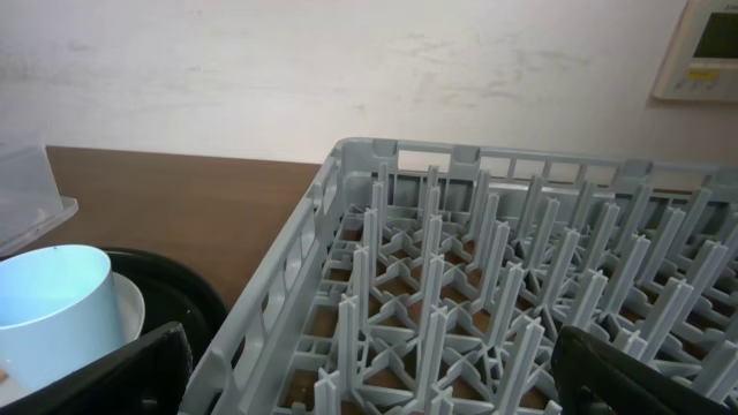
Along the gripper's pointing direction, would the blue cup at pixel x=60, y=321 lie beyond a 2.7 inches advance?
Yes.

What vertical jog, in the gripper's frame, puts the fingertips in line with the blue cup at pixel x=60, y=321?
Down 2.9 inches.

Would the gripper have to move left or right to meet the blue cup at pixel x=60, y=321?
Left.

